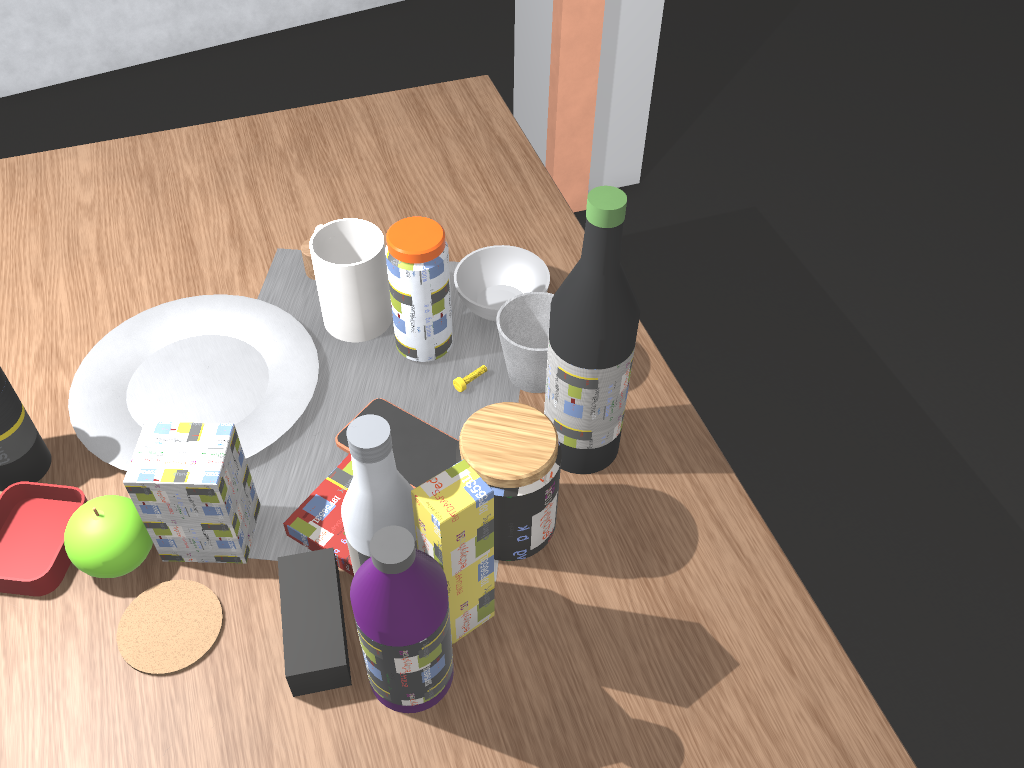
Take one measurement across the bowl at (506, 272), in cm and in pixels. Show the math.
True span ≈ 9.8 cm
Endpoints: (461, 298), (537, 256)
Span in the image = √((537 − 461)² + (298 − 256)²) = 87 px
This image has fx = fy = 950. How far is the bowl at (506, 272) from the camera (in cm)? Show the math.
Depth = focal length × true span / span in the image = 950 × 9.8 / 87 = 107.0 cm
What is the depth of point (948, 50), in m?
3.196
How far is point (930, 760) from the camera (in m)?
1.618
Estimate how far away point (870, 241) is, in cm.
252.8
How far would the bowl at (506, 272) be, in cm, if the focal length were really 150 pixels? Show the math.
Depth = focal length × true span / span in the image = 150 × 9.8 / 87 = 16.9 cm
